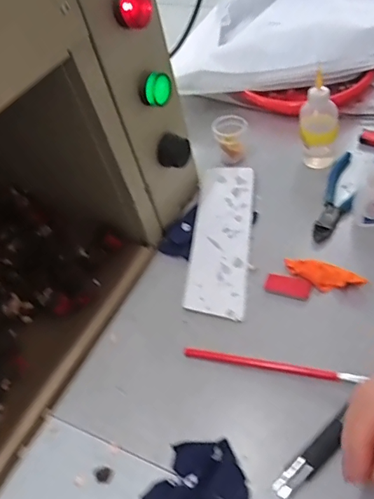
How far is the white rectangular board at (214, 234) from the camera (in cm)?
45.5
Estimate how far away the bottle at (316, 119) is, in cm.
48.2
